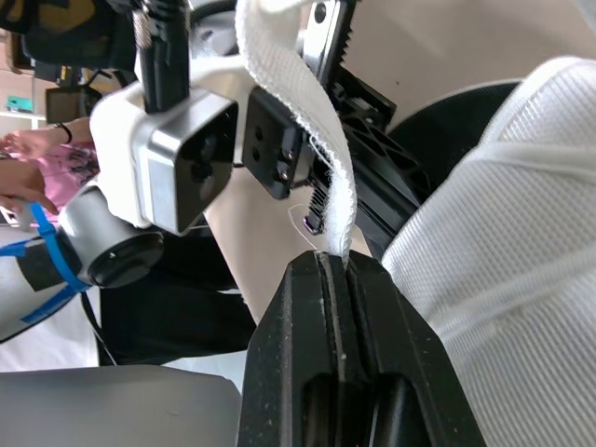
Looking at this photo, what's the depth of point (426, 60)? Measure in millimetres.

164

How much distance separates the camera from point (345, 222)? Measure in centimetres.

9.1

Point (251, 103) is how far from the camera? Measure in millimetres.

149

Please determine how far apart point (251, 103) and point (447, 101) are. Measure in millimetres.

80

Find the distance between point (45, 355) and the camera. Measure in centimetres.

66.5

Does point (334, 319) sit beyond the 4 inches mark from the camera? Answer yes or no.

no

